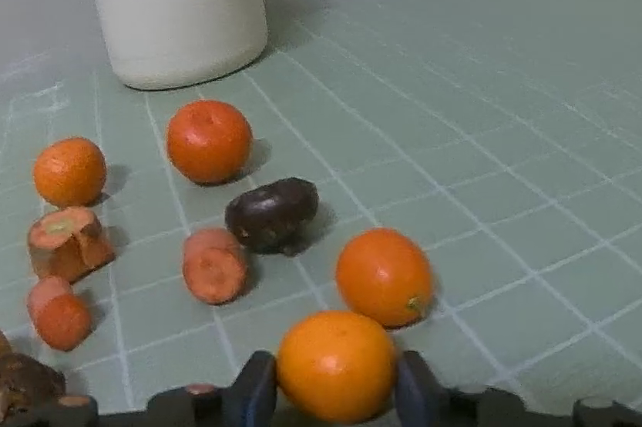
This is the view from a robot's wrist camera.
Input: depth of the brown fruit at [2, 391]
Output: about 14.2 cm
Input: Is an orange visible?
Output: yes
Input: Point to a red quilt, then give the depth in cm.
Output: not found
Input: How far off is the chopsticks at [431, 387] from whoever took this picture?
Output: not in this picture
